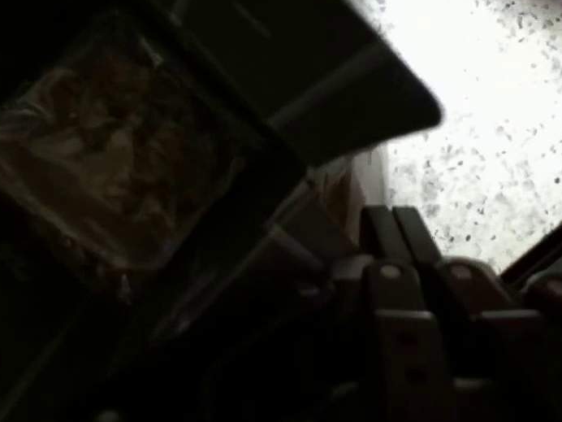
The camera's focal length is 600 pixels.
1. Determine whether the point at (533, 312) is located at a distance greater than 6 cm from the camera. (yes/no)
Yes
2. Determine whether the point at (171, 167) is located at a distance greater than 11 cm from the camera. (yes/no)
Yes
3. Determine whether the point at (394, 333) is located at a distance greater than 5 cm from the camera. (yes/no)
Yes
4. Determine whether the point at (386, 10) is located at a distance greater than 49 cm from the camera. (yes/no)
No
